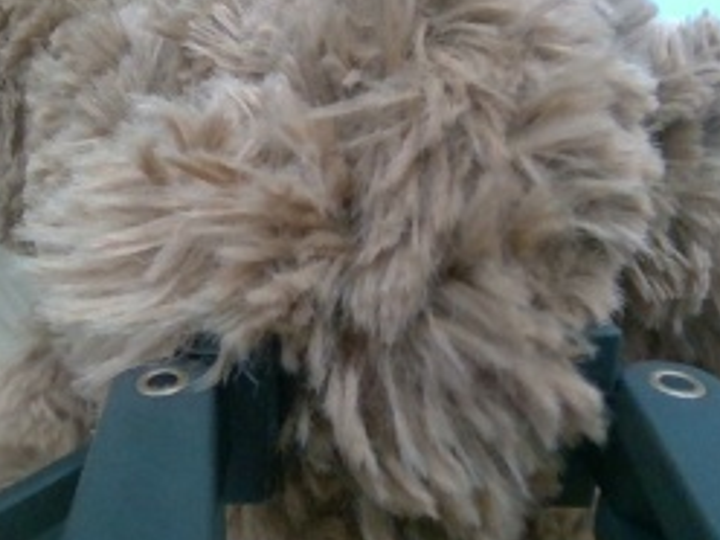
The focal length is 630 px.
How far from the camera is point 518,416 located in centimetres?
7.4

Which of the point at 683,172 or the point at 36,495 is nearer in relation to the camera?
the point at 36,495

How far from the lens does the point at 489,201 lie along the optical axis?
7.6cm

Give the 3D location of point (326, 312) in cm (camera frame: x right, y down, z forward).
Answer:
(-0.4, 0.5, 7.5)

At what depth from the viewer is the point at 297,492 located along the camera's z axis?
79mm

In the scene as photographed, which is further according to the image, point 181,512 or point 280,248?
point 280,248

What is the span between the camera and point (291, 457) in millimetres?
79

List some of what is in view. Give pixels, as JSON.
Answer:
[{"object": "brown fur", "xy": [367, 219]}]

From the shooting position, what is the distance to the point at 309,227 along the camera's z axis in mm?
77

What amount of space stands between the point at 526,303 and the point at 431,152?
21 mm

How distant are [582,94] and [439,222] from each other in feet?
0.082

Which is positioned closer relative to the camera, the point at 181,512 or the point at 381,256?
the point at 181,512

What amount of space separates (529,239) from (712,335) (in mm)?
46

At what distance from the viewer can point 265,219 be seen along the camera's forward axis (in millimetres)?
78

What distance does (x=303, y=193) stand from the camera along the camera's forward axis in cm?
7.8

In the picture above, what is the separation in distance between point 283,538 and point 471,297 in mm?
38

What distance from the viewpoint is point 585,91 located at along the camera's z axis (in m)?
0.080

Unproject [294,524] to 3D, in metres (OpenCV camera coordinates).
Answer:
(-0.008, 0.032, 0.080)
